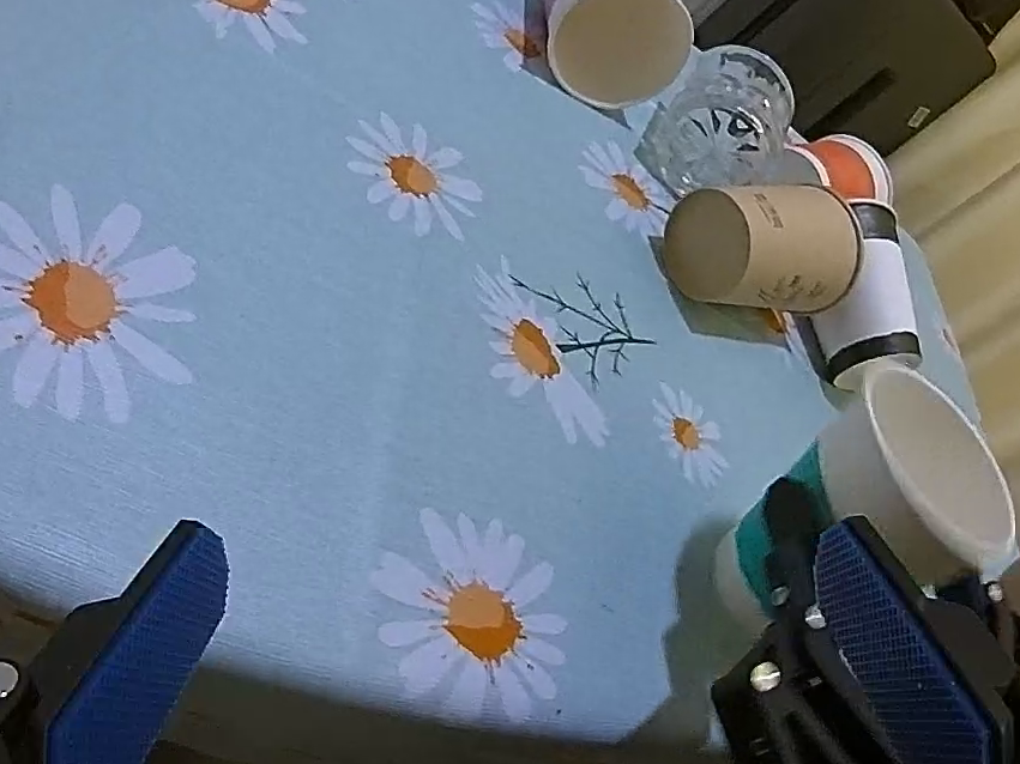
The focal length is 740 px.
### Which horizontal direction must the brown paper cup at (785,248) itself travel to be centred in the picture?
left

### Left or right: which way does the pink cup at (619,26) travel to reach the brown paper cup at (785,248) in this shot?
right

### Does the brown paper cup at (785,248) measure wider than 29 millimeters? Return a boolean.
true

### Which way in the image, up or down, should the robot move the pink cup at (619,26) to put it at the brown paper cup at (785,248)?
down

